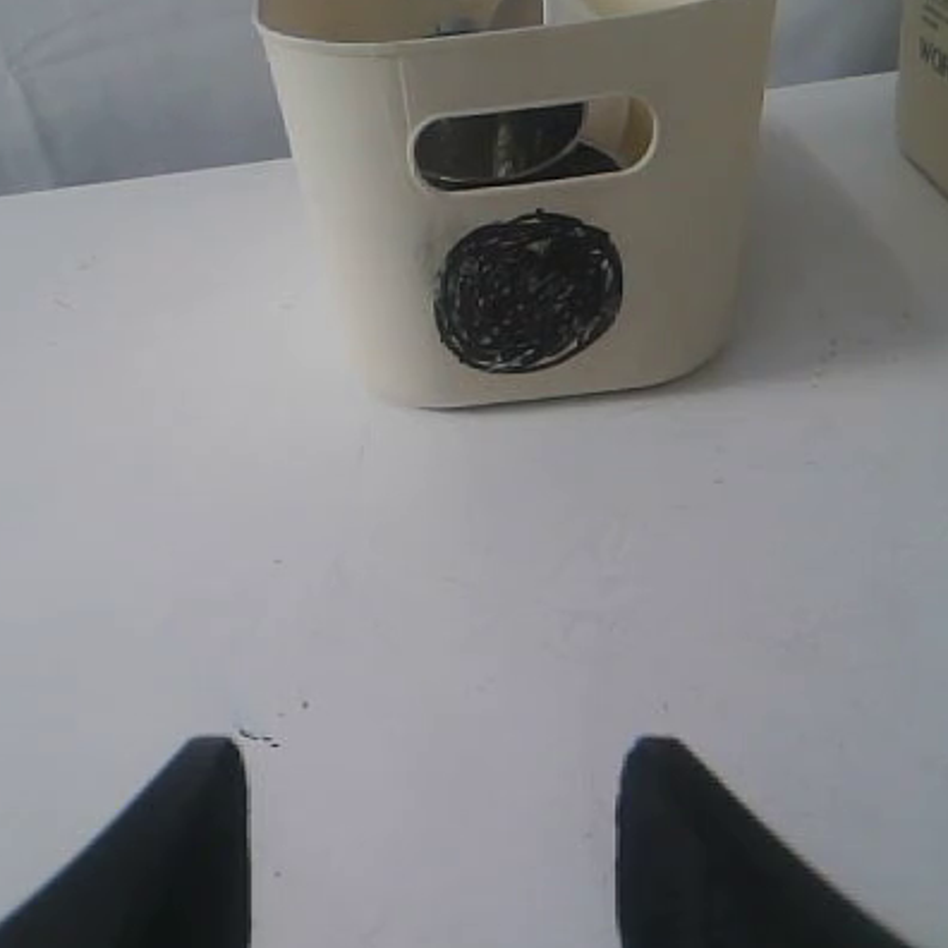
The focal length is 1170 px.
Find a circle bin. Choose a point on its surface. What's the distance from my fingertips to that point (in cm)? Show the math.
Where the fingertips would meet: at (433, 821), depth ≈ 12.0 cm
Circle bin: at (561, 286), depth ≈ 38.7 cm
Ahead = object depth - fingertip depth = 38.7 - 12.0 = 26.7 cm
Right of the fingertips ≈ 4.6 cm
Down from the fingertips ≈ -10.4 cm
Total distance = √(ahead² + right² + down²) = √(26.7² + 4.6² + (-10.4)²) = 29.0 cm
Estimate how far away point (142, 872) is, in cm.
9.4
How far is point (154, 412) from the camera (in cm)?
46.9
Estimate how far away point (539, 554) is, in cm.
36.9
